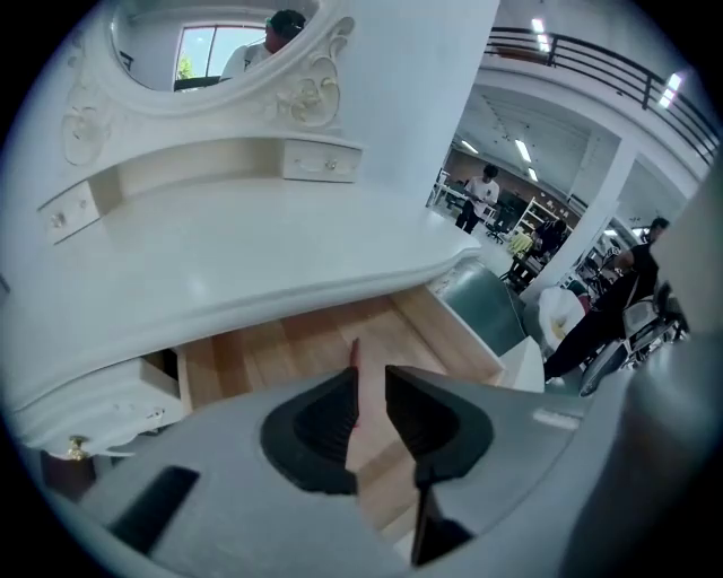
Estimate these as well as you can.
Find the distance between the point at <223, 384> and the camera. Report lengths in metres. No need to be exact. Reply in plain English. The z-distance from the camera to the point at <223, 384> is 0.15 m.
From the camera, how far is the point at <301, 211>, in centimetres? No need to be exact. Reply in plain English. The z-distance from the camera to the point at <301, 211> is 21 cm.
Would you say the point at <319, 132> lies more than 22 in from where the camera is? No.
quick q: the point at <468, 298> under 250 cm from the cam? Yes.
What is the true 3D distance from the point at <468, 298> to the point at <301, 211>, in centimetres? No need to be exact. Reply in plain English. The direct distance between the point at <468, 298> and the point at <301, 211> works out to 181 cm.
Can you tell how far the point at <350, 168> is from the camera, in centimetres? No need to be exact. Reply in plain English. From where the picture was taken, the point at <350, 168> is about 34 cm away.
